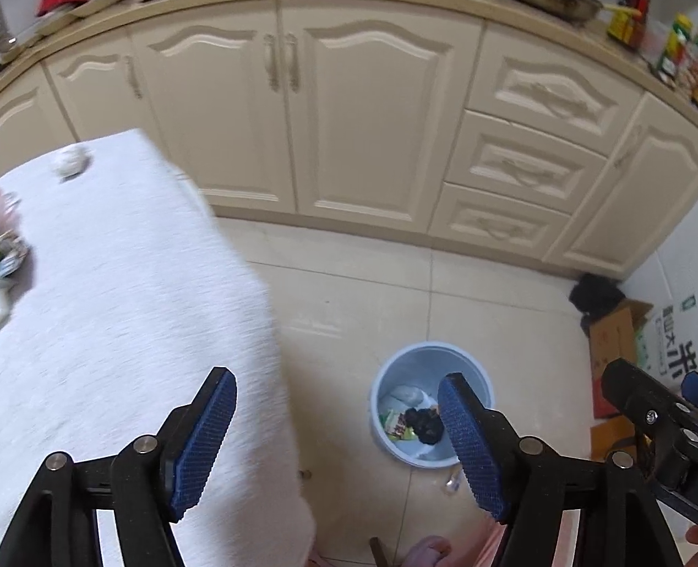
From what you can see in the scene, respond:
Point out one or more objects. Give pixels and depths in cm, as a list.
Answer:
- lone crumpled tissue (71, 162): 23.5 cm
- white-covered bench (125, 320): 17.3 cm

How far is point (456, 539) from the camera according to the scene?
0.64m

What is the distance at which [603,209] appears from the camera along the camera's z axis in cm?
76.1

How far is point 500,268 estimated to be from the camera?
42.43 inches

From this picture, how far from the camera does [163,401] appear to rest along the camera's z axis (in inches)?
5.91

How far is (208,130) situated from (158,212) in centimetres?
72.6

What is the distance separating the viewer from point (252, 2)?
19.40 inches

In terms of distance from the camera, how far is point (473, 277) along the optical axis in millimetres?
1051

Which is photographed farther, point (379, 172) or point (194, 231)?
point (379, 172)

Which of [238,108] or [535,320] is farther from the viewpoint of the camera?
[535,320]

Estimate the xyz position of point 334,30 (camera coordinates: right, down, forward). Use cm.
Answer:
(-2.3, -49.6, 54.2)

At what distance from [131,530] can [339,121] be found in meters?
0.81

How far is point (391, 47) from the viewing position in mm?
559

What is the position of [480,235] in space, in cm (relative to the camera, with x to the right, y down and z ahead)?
(39.6, -14.5, 97.4)

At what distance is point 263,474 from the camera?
0.15 metres

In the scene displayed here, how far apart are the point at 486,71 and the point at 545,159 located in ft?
0.89

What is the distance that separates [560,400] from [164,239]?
1.06 metres

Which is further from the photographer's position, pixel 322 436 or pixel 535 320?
pixel 535 320
